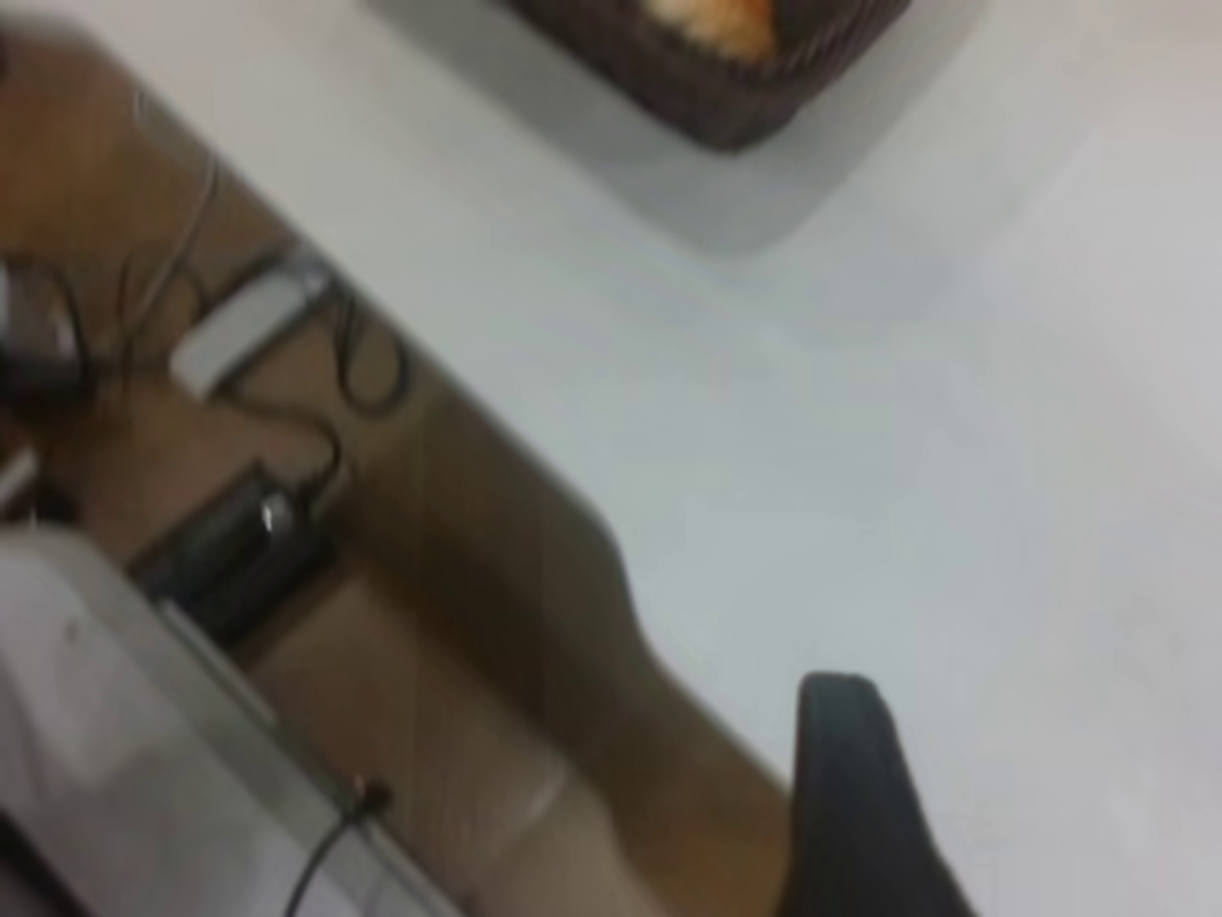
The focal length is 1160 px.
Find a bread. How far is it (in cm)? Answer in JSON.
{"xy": [736, 29], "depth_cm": 41.9}
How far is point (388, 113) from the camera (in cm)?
49.1
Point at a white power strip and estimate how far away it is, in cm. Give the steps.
Pixel: (218, 348)
Opposite edges: (228, 300), (267, 344)
Span in the image = sqrt((267 - 228)**2 + (344 - 300)**2) = 59 px
Real span ~ 7.2 cm
Distance = focal length * real span / span in the image = 1160 * 7.2 / 59 = 141.6 cm
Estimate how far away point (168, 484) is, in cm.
136.6
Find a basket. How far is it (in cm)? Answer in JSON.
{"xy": [722, 104], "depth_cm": 39.7}
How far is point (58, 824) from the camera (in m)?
0.69
